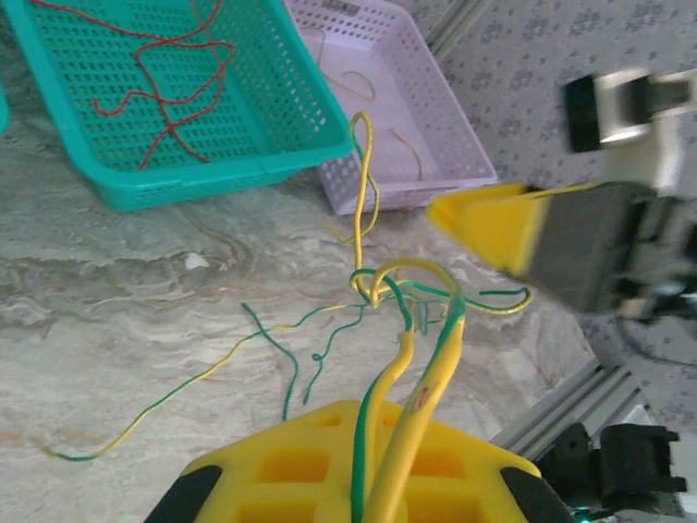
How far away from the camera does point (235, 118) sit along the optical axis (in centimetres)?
50.6

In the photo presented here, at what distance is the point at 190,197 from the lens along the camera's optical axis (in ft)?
1.378

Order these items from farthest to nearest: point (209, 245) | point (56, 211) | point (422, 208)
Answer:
point (422, 208) > point (209, 245) > point (56, 211)

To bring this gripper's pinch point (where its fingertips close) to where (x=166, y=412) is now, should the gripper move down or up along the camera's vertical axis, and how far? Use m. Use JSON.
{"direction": "down", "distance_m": 0.085}

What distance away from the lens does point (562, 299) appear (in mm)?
190

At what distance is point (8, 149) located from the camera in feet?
1.184

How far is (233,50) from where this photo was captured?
0.513 m

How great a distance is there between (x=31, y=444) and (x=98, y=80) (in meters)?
0.344

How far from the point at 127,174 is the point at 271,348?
200 millimetres

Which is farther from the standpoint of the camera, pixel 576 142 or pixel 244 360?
pixel 244 360

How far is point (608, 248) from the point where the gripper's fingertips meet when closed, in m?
0.152

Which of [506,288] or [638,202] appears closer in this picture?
[638,202]

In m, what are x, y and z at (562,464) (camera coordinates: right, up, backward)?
(0.250, -0.242, -0.506)

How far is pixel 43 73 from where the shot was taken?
294mm

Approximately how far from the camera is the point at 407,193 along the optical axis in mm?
535

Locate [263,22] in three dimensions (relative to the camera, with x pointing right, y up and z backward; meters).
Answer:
(-0.103, 0.272, -0.480)

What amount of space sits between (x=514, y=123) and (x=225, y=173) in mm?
666

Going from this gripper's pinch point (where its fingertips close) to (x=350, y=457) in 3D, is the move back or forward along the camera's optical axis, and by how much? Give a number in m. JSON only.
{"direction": "back", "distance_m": 0.027}

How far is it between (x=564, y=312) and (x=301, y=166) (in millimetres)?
545

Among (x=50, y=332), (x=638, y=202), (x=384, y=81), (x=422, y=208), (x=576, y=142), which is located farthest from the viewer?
(x=384, y=81)

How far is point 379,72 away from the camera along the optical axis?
2.344 ft

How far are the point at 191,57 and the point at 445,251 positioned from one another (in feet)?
1.357

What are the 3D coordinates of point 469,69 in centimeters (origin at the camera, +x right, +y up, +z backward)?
(23.9, 39.7, -87.4)

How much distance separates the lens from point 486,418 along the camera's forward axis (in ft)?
1.703

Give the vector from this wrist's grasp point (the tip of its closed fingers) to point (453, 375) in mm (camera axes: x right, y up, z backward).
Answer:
(121, -103, -429)

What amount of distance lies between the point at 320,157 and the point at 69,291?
9.50 inches

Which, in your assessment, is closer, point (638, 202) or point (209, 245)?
point (638, 202)
